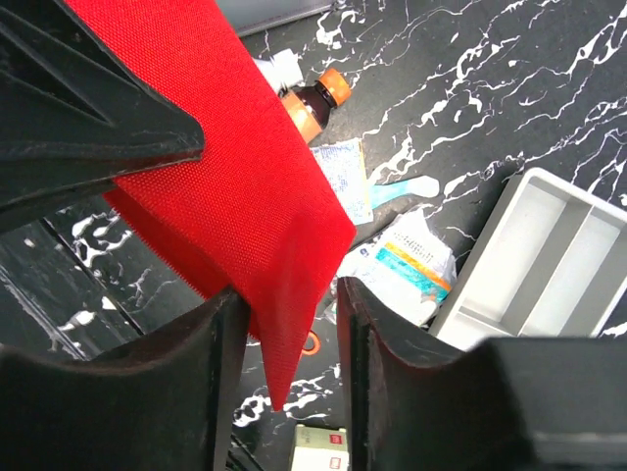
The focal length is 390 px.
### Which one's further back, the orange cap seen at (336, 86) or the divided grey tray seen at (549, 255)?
divided grey tray

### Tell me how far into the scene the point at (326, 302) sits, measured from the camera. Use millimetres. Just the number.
388

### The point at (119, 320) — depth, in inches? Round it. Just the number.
15

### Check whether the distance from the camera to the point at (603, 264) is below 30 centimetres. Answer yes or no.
No

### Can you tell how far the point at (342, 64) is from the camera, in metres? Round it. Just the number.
0.35

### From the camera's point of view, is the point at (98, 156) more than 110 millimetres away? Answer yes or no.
No

